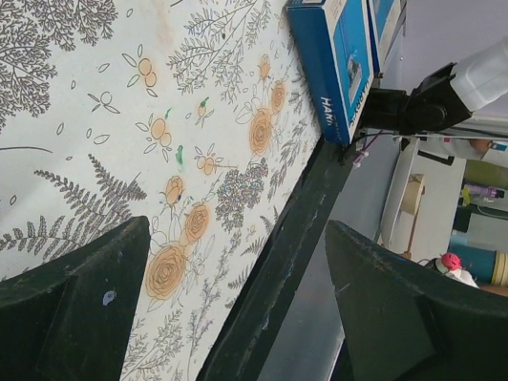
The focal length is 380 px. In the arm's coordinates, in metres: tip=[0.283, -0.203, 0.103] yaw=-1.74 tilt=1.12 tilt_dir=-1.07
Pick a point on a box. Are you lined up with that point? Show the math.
Box: at (327, 10)
Where the gripper would land if lowered vertically: (93, 191)
Gap right in the picture ≈ 0.214 m
Gap up in the picture ≈ 0.111 m
Picture right, in the arm's axes = (cos(yaw), sin(yaw)) = (cos(-1.74), sin(-1.74)) = (-0.168, -0.986)
Picture up, in the arm's axes = (-sin(yaw), cos(yaw)) = (0.986, -0.168)
Move = gap right * picture right + gap up * picture up = 0.214 * (-0.168, -0.986) + 0.111 * (0.986, -0.168) = (0.073, -0.230) m
Goal = tip + move = (0.283, -0.203) + (0.073, -0.230) = (0.356, -0.433) m
Length of the move = sqrt(0.073^2 + (-0.230)^2) = 0.241 m
Lined up (within 0.02 m)? 0.241 >= 0.02, so no
